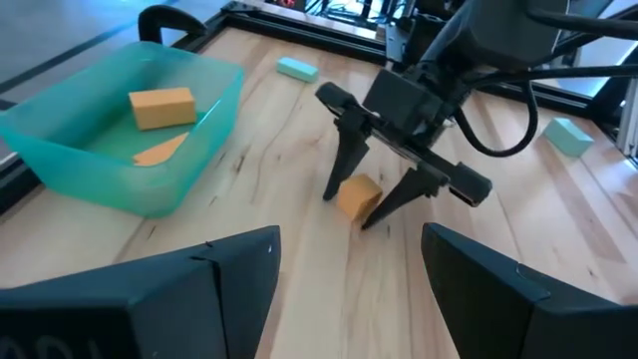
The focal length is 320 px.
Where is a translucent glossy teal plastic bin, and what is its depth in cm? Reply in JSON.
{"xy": [74, 136], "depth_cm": 29.0}
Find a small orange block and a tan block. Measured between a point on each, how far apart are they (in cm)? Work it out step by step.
Small orange block: at (360, 193), depth ≈ 30.2 cm
Tan block: at (162, 106), depth ≈ 33.5 cm
Gap in the image plane ≈ 22.1 cm
Depth gap = 33.5 - 30.2 = 3.3 cm
Total distance = sqrt(gap in the image plane^2 + depth gap^2) = sqrt(22.1^2 + 3.3^2) = 22.3 cm
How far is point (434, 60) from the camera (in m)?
0.281
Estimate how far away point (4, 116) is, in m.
0.227
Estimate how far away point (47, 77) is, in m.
1.743
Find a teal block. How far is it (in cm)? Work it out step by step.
Position in the image: (572, 141)
Edge pixels: (550, 123), (584, 151)
Span in the image = sqrt((584 - 550)^2 + (151 - 123)^2) = 44 px
Physical span ≈ 6.5 cm
Depth = focal length * physical span / span in the image = 320 * 6.5 / 44 = 47.3 cm
